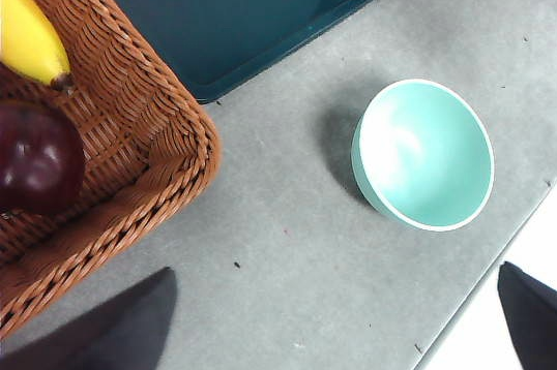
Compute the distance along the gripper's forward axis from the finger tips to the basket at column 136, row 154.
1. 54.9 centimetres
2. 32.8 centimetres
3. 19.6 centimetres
3
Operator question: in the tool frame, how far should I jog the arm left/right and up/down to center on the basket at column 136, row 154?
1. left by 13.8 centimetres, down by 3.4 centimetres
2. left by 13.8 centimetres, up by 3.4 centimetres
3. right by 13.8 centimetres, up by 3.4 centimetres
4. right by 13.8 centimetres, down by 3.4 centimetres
1
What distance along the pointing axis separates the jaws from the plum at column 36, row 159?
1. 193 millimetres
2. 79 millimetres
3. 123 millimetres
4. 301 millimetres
3
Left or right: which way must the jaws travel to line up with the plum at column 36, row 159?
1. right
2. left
2
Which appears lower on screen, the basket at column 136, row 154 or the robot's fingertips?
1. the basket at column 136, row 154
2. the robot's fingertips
2
